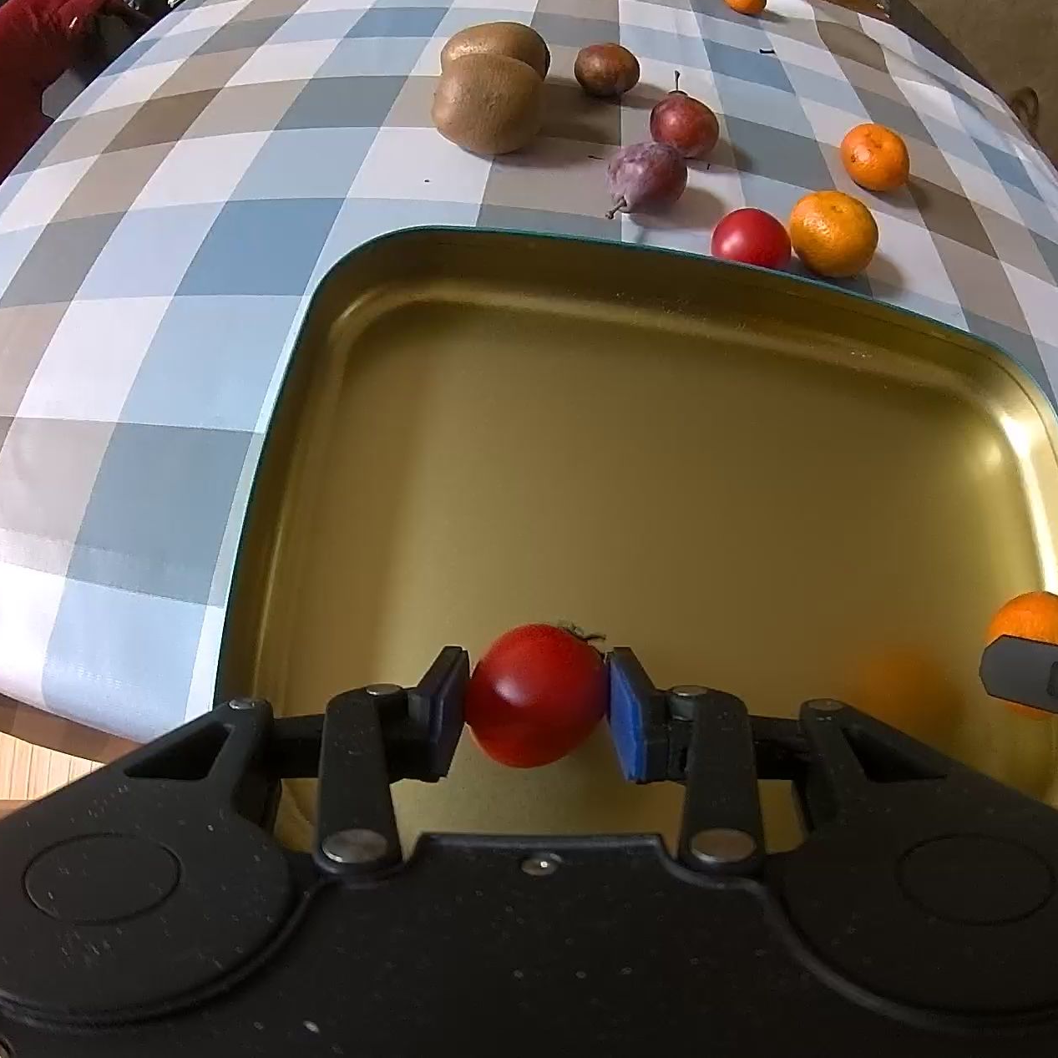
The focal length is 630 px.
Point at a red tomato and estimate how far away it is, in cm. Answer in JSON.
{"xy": [537, 695], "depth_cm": 13.3}
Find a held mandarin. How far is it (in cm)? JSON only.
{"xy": [1039, 620], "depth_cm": 14.5}
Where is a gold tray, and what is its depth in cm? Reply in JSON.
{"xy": [620, 439], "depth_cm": 21.3}
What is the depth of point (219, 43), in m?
0.325
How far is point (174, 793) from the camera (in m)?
0.062
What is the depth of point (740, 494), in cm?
21.0
